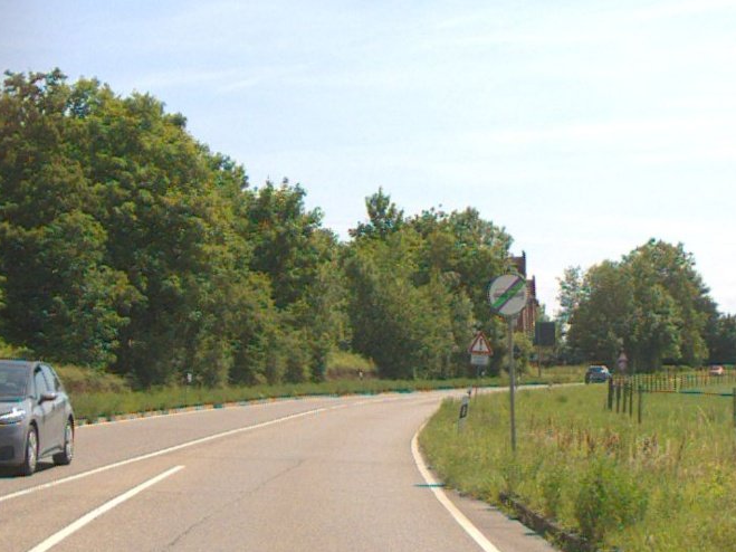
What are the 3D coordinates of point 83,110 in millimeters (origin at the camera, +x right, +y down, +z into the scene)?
(-11934, -6602, 75268)

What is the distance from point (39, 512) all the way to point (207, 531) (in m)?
2.64

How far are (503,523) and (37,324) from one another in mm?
54057

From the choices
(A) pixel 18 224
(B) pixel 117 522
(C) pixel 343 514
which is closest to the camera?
(B) pixel 117 522

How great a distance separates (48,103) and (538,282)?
155 ft

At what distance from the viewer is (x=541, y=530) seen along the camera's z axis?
17.5 metres

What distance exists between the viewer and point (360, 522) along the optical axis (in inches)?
724

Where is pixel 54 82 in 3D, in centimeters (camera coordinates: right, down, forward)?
(-1223, -720, 7010)

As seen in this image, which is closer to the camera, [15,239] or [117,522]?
[117,522]

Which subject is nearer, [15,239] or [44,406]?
[44,406]

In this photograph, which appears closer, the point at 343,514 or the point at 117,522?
the point at 117,522

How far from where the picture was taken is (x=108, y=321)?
6706cm

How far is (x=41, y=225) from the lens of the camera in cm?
7283

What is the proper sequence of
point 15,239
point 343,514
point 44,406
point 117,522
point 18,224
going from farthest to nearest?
point 18,224 > point 15,239 > point 44,406 > point 343,514 > point 117,522

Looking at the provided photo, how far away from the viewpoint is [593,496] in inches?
598

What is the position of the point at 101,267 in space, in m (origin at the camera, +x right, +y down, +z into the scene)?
(-10.77, -0.32, 72.19)

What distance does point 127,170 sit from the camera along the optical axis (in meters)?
73.2

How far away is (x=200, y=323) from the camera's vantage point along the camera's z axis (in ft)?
255

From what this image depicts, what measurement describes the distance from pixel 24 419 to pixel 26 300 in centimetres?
4627

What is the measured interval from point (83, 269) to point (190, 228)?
8344 mm

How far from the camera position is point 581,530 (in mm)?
15706

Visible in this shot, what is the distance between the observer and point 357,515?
756 inches

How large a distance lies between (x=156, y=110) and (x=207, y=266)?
6.66 meters
